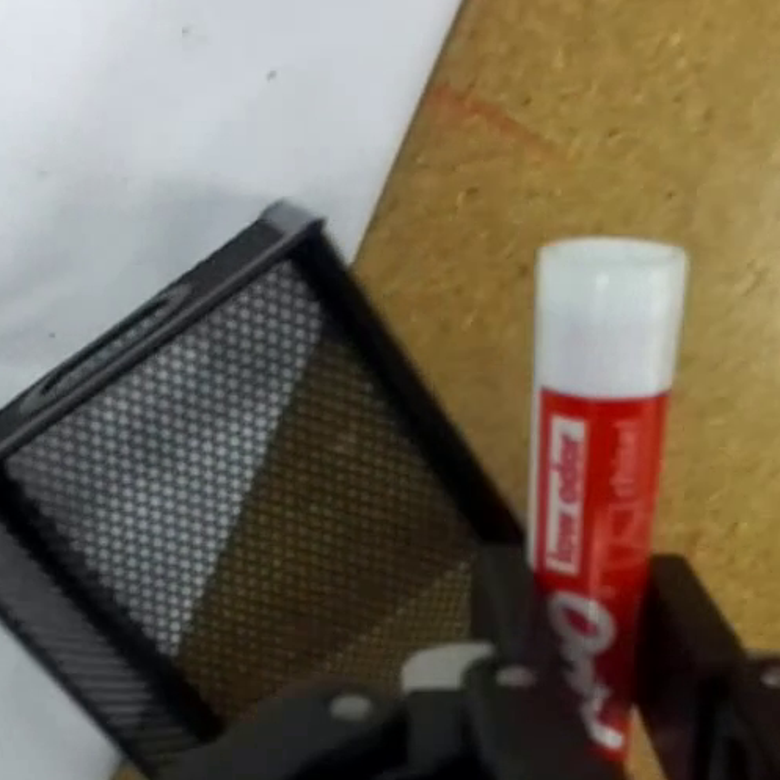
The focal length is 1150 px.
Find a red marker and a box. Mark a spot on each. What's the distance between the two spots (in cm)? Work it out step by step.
Red marker: pixel (603, 485), depth ≈ 14.9 cm
Box: pixel (46, 636), depth ≈ 26.8 cm
Offset in the image plane ≈ 11.3 cm
Depth offset = 26.8 − 14.9 = 11.9 cm
Straight-line distance = √(offset in the image plane² + depth offset²) = √(11.3² + 11.9²) = 16.4 cm
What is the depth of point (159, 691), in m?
0.29
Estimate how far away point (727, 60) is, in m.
0.28
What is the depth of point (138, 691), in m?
0.28
